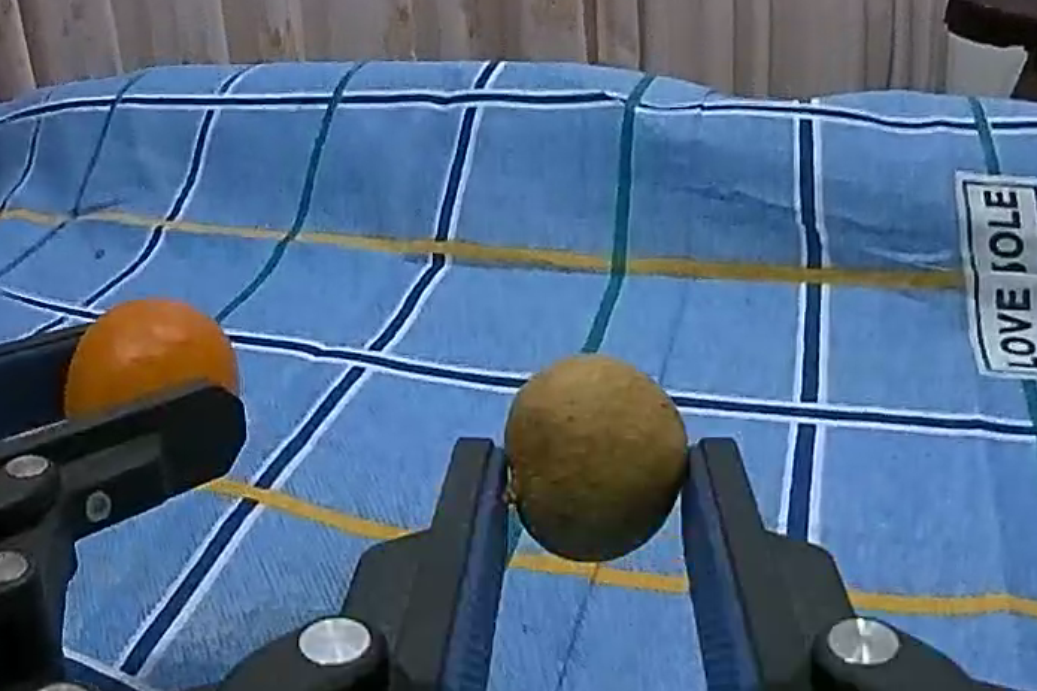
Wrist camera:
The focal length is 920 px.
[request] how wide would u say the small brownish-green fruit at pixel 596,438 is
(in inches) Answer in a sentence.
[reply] A gripper closing on the small brownish-green fruit at pixel 596,438 needs an opening of about 0.9 in.
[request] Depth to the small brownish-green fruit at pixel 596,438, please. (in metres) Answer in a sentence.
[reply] Looking through the camera, the small brownish-green fruit at pixel 596,438 is about 0.110 m away.
